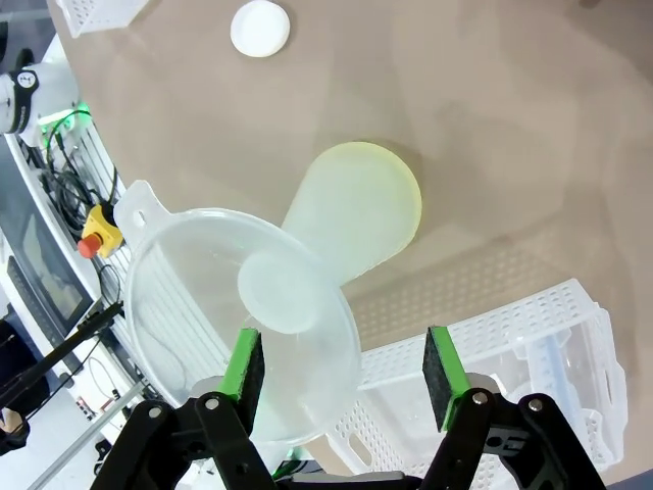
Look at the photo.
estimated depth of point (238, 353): 4.9 inches
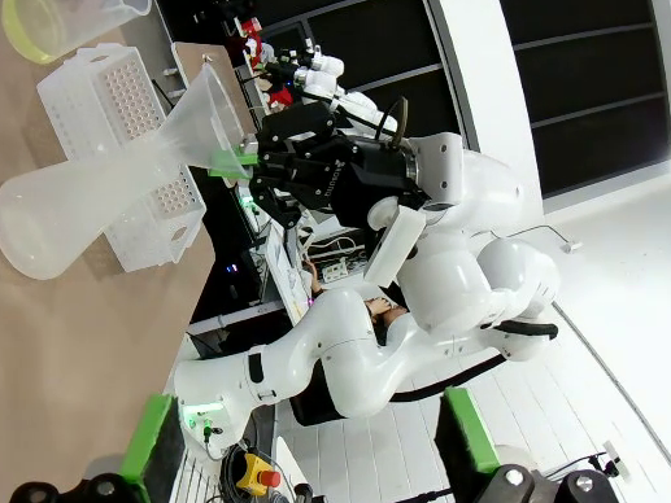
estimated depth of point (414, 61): 168.0 inches
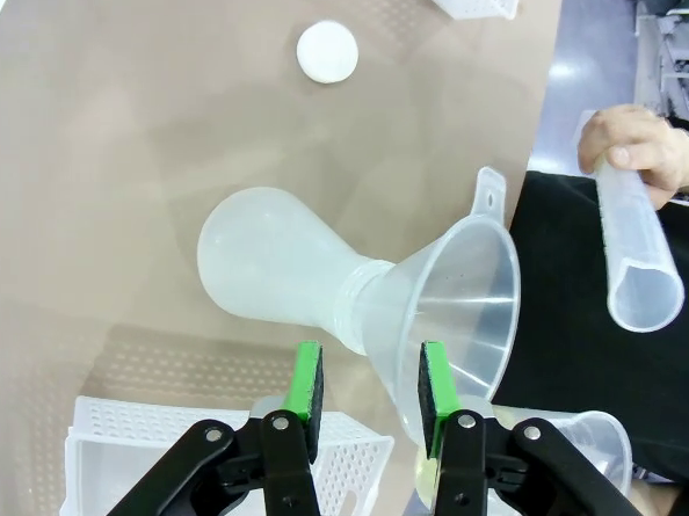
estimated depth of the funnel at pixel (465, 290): 7.4 inches
